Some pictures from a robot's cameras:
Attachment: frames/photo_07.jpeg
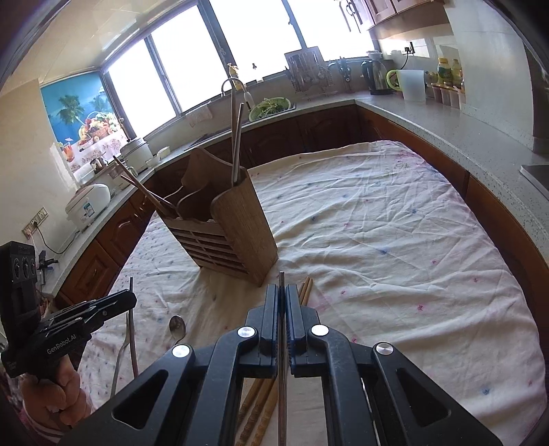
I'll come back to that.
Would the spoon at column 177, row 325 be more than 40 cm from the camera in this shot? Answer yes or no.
No

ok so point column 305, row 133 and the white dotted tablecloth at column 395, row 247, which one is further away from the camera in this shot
Point column 305, row 133

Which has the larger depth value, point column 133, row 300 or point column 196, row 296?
Point column 196, row 296

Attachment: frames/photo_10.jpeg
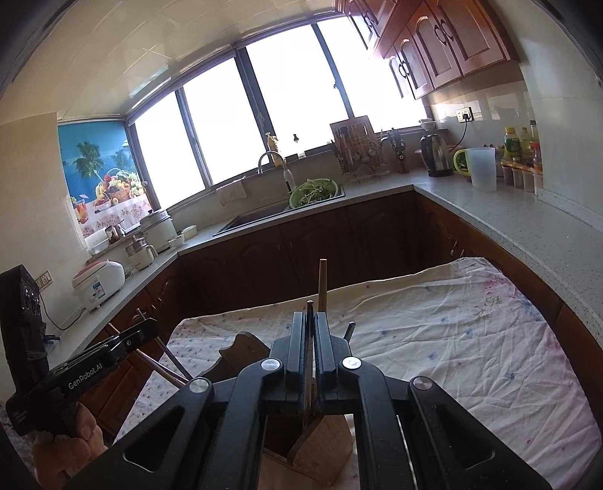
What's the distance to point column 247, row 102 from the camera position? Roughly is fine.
Roughly 154 cm

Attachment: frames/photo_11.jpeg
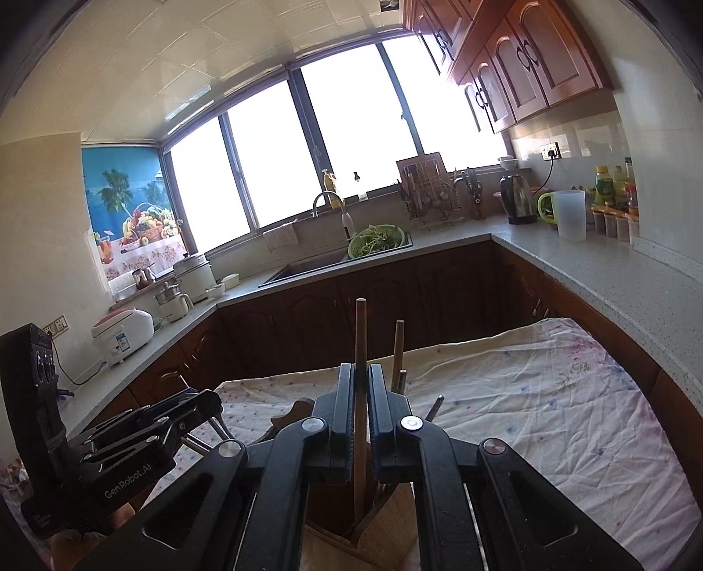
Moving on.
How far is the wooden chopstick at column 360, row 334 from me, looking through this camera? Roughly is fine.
Roughly 14 cm

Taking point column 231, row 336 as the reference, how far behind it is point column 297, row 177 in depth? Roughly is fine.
Roughly 35 cm

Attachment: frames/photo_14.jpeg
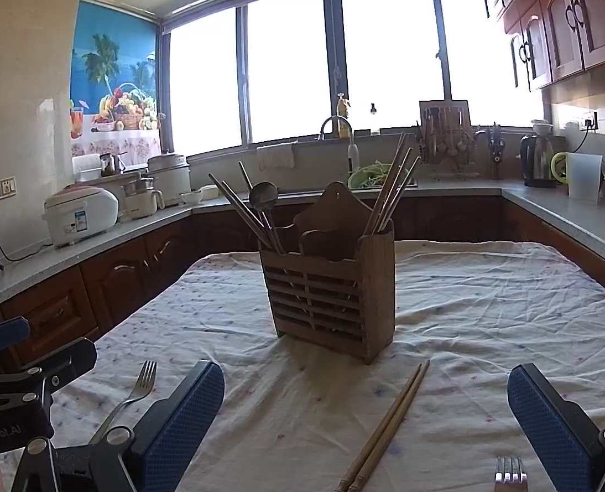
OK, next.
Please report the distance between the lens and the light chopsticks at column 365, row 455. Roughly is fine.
Roughly 22 cm

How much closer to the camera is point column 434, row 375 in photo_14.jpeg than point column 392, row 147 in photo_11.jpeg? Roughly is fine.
128 cm

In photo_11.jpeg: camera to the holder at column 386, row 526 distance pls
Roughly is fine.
Roughly 14 cm

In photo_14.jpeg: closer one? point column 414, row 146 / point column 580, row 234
Point column 580, row 234

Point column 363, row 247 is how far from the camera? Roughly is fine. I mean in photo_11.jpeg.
Roughly 139 cm

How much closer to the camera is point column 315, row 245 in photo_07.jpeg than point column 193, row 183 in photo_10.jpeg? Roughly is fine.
156 cm

